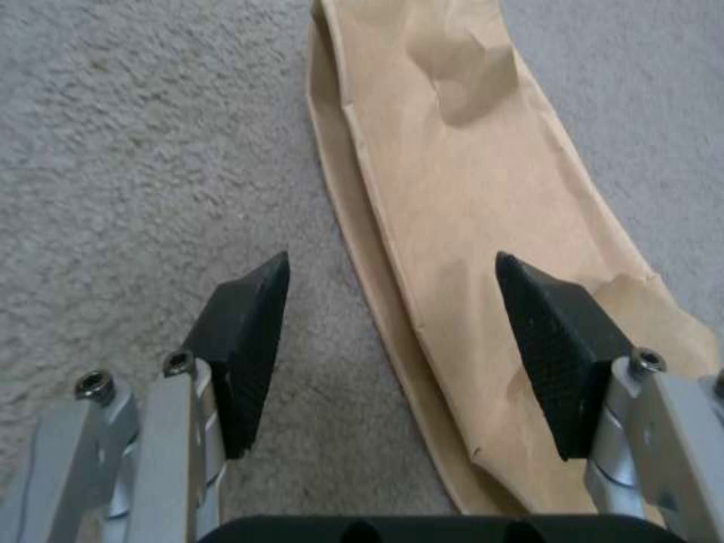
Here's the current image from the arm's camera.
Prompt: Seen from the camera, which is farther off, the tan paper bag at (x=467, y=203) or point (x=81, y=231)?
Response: The tan paper bag at (x=467, y=203) sits farther back.

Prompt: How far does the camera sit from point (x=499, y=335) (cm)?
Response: 16.3cm from the camera.

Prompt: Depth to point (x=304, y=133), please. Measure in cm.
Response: That's 17.4cm.

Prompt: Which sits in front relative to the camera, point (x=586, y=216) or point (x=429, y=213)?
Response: Point (x=429, y=213) is closest.

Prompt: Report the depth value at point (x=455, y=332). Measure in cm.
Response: Its depth is about 15.6cm.

